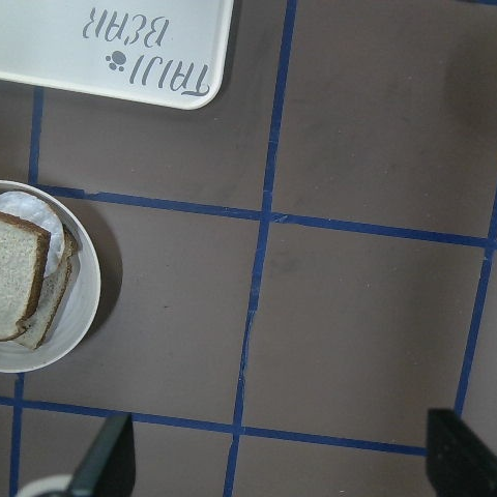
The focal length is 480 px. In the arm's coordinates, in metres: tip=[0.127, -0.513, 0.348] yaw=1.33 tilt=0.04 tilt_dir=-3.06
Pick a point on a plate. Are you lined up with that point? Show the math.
Plate: pixel (85, 312)
Going straight down, the gripper lands at: (258, 280)
Gap right in the image ≈ -0.180 m
Gap up in the image ≈ -0.028 m
Image right, in the arm's axes = (cos(yaw), sin(yaw)) = (cos(1.33), sin(1.33)) = (0.238, 0.971)
Image up, in the arm's axes = (-sin(yaw), cos(yaw)) = (-0.971, 0.238)
Move = gap right × image right + gap up × image up = -0.180 × (0.238, 0.971) + (-0.028) × (-0.971, 0.238) = (-0.016, -0.181) m
New position = tip + move = (0.127, -0.513) + (-0.016, -0.181) = (0.111, -0.694) m
Distance to move = √((-0.016)² + (-0.181)²) = 0.182 m
Lined up (within 0.02 m)? 0.182 ≥ 0.02, so no
